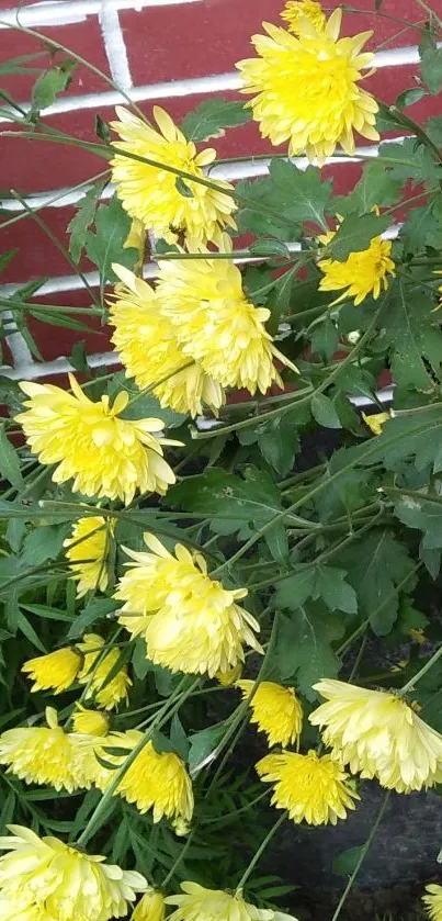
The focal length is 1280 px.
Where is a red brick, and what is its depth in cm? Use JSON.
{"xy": [66, 336], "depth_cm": 102.1}
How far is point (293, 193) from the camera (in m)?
0.654
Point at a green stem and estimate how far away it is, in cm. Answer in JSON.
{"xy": [134, 754], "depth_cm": 60.9}
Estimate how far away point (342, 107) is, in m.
0.544
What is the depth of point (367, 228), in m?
0.571
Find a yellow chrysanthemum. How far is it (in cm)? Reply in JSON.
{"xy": [94, 442], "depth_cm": 58.3}
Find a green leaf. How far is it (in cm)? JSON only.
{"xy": [377, 576], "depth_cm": 73.1}
